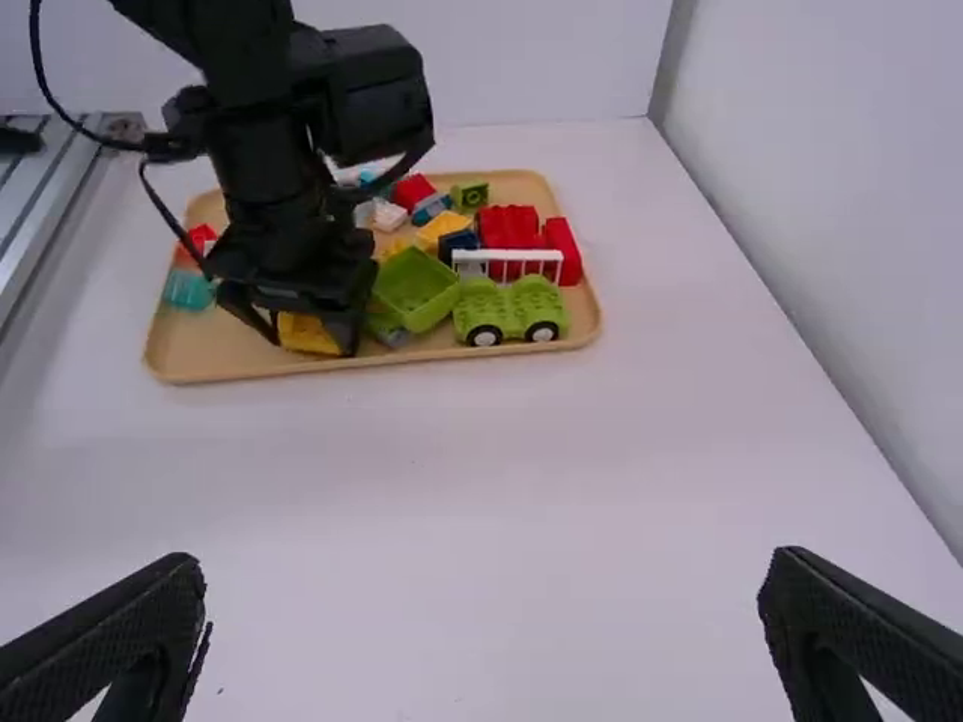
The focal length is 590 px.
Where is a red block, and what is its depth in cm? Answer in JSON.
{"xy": [560, 239], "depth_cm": 54.1}
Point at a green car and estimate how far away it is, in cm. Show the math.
Position in the image: (492, 315)
Edges: (453, 314), (564, 305)
Size in the image = √((564 − 453)² + (314 − 305)²) = 111 px
True size ≈ 9.3 cm
Depth = focal length × true size / size in the image = 590 × 9.3 / 111 = 49.4 cm
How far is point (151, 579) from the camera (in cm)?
8.2
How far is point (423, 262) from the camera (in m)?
0.497
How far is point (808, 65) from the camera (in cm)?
51.3
